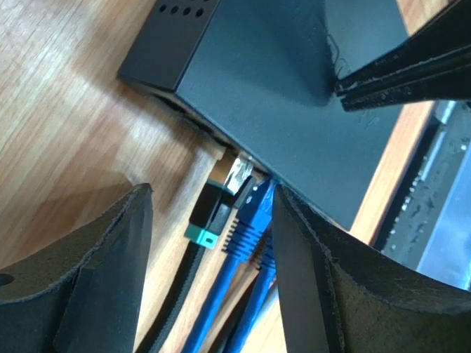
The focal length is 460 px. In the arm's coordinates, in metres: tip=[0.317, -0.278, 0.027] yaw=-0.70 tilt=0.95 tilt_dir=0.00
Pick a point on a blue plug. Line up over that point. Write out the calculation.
Blue plug: at (248, 220)
Where the gripper would land: (171, 183)
Offset right in the image ≈ 0.027 m
Offset up in the image ≈ -0.019 m
Image right, in the arm's axes = (cos(yaw), sin(yaw)) = (cos(-0.70), sin(-0.70)) = (0.765, -0.644)
Image up, in the arm's axes = (-sin(yaw), cos(yaw)) = (0.644, 0.765)
Move = offset right × image right + offset up × image up = 0.027 × (0.765, -0.644) + (-0.019) × (0.644, 0.765) = (0.008, -0.032) m
Target = tip + move = (0.317, -0.278) + (0.008, -0.032) = (0.325, -0.310) m
Length of the move = √(0.008² + (-0.032)²) = 0.033 m
Already lined up (within 0.02 m)? 0.033 ≥ 0.02, so no
